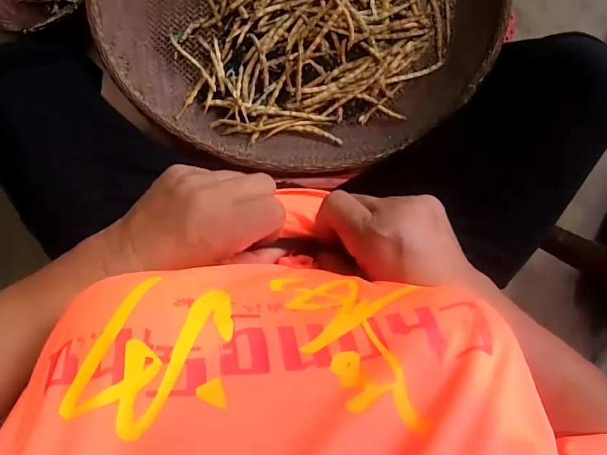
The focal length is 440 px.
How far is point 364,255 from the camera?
0.284 m

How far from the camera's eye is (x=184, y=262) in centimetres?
25.8

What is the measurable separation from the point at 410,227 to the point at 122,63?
0.360 m

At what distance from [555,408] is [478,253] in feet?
0.574

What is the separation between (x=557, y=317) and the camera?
0.977 metres

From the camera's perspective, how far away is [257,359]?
19.0 cm

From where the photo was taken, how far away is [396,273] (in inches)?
10.76

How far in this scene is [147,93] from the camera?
45.0 cm

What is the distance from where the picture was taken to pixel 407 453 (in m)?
0.152

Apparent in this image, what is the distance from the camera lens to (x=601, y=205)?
858 mm

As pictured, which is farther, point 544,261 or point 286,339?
point 544,261

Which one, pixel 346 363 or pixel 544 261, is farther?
pixel 544 261

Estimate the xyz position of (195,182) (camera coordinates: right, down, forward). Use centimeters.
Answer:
(-6.9, -2.9, 27.1)

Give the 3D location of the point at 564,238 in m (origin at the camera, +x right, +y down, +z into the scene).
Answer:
(0.382, 0.013, 0.553)

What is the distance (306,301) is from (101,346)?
0.110 m

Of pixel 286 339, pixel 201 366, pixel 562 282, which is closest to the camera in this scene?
pixel 201 366

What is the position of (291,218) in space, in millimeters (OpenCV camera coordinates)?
(-9, -7, 345)

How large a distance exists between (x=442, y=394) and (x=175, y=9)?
487 mm

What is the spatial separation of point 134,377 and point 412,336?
0.133 meters

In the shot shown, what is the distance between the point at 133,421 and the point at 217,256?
5.08 inches

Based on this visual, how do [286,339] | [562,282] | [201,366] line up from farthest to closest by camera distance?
[562,282]
[286,339]
[201,366]

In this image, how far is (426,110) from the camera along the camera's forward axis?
48.2cm
